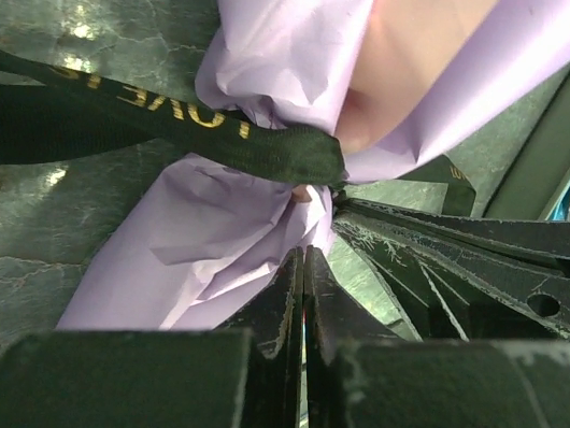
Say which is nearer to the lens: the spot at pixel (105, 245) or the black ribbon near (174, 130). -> The black ribbon near (174, 130).
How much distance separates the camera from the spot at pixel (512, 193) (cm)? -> 44.5 cm.
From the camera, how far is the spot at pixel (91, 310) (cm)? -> 14.1 cm.
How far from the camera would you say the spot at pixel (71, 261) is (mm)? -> 159 mm.
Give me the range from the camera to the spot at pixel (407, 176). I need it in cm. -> 29.1 cm.
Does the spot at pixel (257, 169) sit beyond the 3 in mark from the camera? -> Yes.
